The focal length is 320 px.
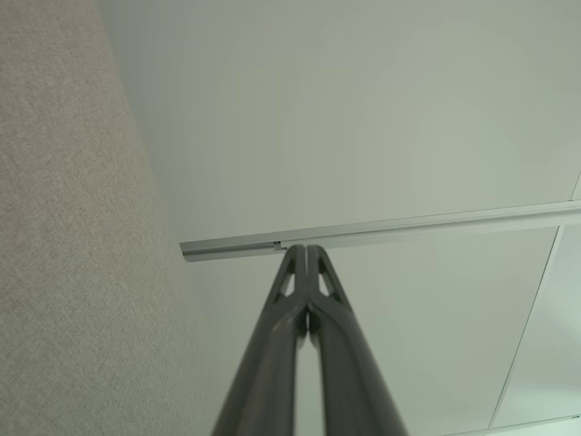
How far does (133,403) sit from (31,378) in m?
0.115

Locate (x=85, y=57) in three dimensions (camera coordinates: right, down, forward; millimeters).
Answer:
(-184, -145, 295)

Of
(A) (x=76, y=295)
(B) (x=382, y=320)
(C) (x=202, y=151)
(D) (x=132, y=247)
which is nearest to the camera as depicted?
(A) (x=76, y=295)

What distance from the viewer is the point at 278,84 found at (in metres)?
0.645

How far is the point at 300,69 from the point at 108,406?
612mm

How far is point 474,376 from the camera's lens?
3.670ft

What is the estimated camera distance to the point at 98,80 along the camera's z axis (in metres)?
0.310

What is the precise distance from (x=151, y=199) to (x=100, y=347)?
0.622ft

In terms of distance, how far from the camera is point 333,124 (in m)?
0.683

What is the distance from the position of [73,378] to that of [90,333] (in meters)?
0.033

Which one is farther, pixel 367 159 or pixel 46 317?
pixel 367 159

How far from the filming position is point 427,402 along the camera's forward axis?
1178mm

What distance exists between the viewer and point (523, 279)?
2.990ft

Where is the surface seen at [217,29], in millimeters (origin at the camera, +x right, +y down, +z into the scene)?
(-132, -347, 598)

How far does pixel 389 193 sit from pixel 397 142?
4.97 inches

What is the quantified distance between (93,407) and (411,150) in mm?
710

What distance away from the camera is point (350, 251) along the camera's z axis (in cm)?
84.3

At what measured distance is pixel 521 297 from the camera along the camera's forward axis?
3.104 feet

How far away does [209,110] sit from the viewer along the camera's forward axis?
2.176 feet

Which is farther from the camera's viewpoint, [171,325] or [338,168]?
[338,168]

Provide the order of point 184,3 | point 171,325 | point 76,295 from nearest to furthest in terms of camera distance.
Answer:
1. point 76,295
2. point 171,325
3. point 184,3

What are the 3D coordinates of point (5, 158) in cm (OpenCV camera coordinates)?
(-16.5, -3.4, 18.9)

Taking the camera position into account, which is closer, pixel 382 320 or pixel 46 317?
pixel 46 317
